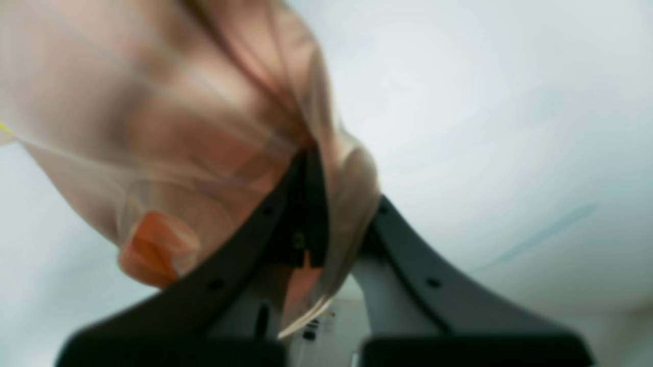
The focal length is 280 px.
- how far the spot at pixel (x=52, y=332) from the spot at pixel (x=223, y=284)
Use m. Number only.
= 0.484
- How long would a straight line from the spot at pixel (x=235, y=262) to the spot at pixel (x=244, y=278) be in m? Number only.
= 0.006
- The spot at pixel (x=283, y=201) farther than the spot at pixel (x=206, y=275) by in m? Number only.
= 0.029
- Along the viewing direction, how far away is the spot at pixel (x=52, y=332) in m? Number only.
= 0.358
- distance camera the spot at pixel (x=223, y=284)
Use m. Number only.
= 0.059
- Find the distance between the spot at pixel (x=235, y=262) and the camera. Use m. Number only.
= 0.065
- Could you work out the distance between the spot at pixel (x=206, y=275) and the spot at pixel (x=406, y=249) in m? Number only.
= 0.047
